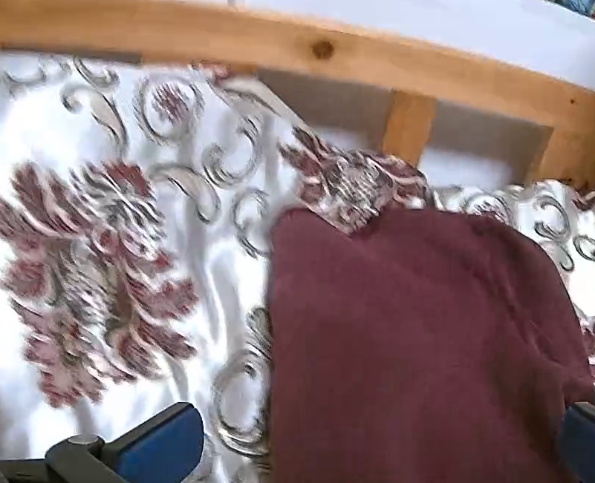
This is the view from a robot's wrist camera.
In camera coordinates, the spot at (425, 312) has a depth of 40.4 cm.
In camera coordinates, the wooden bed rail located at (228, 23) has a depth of 51.5 cm.
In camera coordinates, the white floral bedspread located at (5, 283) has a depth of 29.2 cm.
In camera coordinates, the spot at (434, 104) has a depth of 57.2 cm.
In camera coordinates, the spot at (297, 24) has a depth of 52.0 cm.
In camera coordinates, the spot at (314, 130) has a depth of 59.9 cm.
